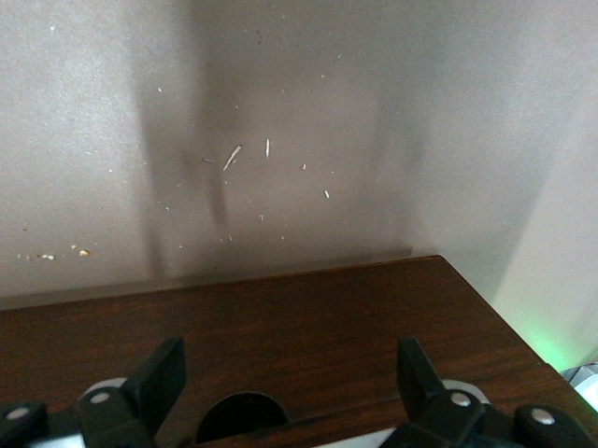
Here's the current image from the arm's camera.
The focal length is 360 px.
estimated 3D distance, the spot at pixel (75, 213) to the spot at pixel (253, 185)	98 millimetres
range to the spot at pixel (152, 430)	119 millimetres
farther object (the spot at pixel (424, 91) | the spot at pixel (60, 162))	The spot at pixel (424, 91)
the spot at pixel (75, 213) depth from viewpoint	195 millimetres
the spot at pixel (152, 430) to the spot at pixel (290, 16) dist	183 millimetres
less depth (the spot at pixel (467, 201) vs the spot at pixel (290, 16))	The spot at pixel (290, 16)
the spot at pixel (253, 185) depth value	214 millimetres
